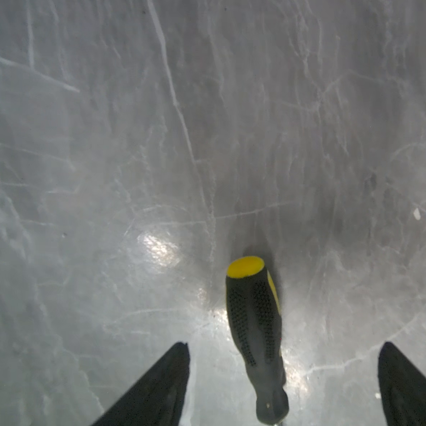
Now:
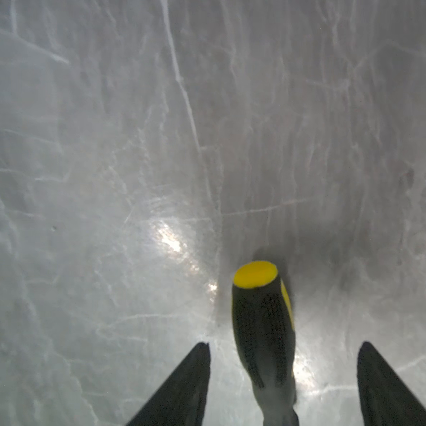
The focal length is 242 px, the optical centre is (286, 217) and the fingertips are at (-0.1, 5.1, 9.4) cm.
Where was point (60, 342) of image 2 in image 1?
[69, 339]
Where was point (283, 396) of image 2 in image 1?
[273, 373]
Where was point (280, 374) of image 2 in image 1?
[269, 351]
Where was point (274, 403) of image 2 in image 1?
[265, 379]
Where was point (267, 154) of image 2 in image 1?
[253, 165]
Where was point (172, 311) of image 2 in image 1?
[172, 305]
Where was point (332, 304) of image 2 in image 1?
[313, 292]
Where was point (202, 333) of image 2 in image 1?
[200, 324]
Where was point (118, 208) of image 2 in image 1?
[123, 215]
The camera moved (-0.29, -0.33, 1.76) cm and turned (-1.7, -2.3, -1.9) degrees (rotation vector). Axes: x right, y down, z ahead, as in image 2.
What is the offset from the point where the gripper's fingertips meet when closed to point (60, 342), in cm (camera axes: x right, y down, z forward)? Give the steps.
In image 1: (69, 339)
Lens distortion: small
Without the rotation = (69, 339) rotated by (1.7, 2.3, 1.9) degrees = (85, 319)
Shift in x = 85 − 60 = 25 px
Pixels from centre = 85 − 286 = -201 px
Depth = (focal length × move right − pixels from centre × move ahead) ÷ shift = (242 × (-0.29) − (-201) × 1.76) ÷ 25 = (-70.18 − (-353.76)) ÷ 25 = 283.58 ÷ 25 = 11.3 cm
Right of the camera ≈ -10.6 cm
Down from the camera ≈ 5.5 cm
From the fingertips = (right, down, depth) − fingertips = (-10.6, 5.5, 11.3) − (-0.1, 5.1, 9.4) = (-10.5, 0.4, 1.9) cm
If I closed now, would that point be between the fingertips? no
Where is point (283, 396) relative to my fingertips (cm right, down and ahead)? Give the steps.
In image 1: (273, 373)
Lens distortion: small
Without the rotation = (273, 373) rotated by (1.7, 2.3, 1.9) degrees = (278, 362)
Shift in y = 362 − 396 = -34 px
Pixels from centre = 362 − 217 = 145 px
Depth = (focal length × move down − pixels from centre × move ahead) ÷ shift = (242 × (-0.33) − 145 × 1.76) ÷ (-34) = (-79.86 − 255.2) ÷ (-34) = -335.06 ÷ (-34) = 9.9 cm
Right of the camera ≈ -0.1 cm
Down from the camera ≈ 6.8 cm
From the fingertips = (right, down, depth) − fingertips = (-0.1, 6.8, 9.9) − (-0.1, 5.1, 9.4) = (0.0, 1.7, 0.5) cm
If I closed now, would that point be between the fingertips? maybe
